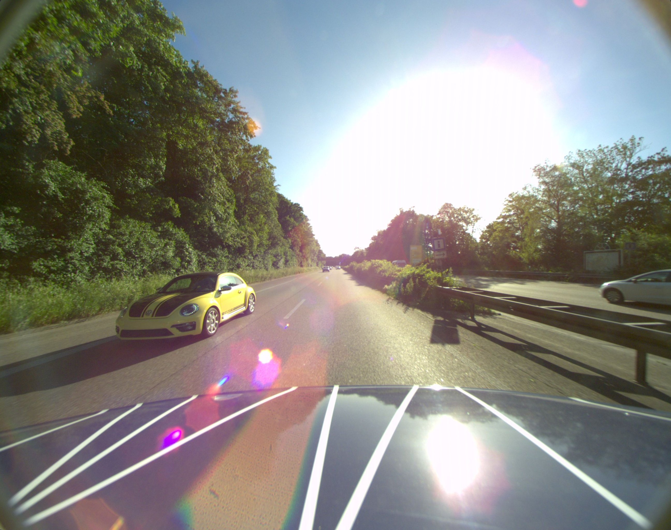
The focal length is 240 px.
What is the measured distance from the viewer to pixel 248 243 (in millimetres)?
27234

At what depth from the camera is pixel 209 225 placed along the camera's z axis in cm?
2107

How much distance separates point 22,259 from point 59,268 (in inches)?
38.6

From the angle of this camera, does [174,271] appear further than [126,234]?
Yes

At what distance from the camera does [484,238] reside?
6814 centimetres

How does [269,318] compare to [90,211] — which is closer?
[269,318]

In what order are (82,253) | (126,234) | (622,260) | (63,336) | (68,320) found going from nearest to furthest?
(63,336), (68,320), (82,253), (126,234), (622,260)

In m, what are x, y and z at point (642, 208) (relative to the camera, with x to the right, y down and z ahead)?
(32.86, -6.39, 25.32)

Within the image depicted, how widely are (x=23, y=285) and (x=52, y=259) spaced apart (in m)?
1.23

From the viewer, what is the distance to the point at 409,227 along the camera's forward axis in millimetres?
62646

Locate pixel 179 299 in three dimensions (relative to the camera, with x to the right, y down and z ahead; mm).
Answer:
(-3774, 756, 5648)

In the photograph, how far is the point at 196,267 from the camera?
727 inches

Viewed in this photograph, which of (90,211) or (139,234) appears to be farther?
(139,234)

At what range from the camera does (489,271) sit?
1189 inches

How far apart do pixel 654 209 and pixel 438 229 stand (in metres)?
28.7

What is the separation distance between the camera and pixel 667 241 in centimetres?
1814

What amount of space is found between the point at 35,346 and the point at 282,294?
955 cm

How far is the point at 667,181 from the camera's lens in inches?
1096

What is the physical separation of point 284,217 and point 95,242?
56.4 m

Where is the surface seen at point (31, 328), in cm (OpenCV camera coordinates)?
(-831, 165, 642)

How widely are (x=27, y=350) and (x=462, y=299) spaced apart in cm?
1083

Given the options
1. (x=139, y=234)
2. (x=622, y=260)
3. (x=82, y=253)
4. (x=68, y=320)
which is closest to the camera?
(x=68, y=320)

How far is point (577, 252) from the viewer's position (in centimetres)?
2175
